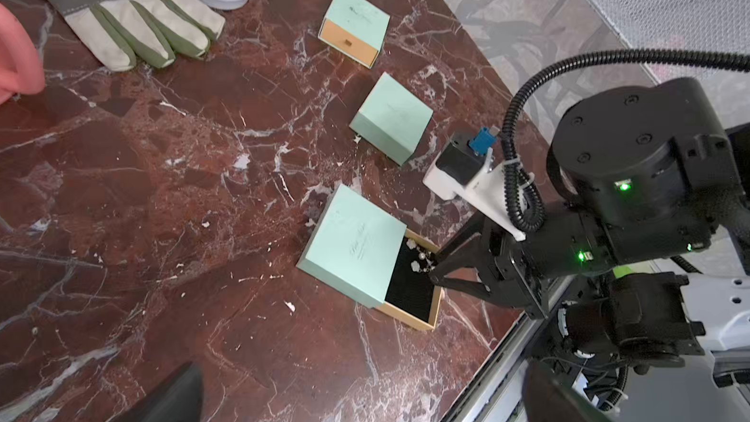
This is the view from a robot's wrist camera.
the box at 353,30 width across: 3.6 in
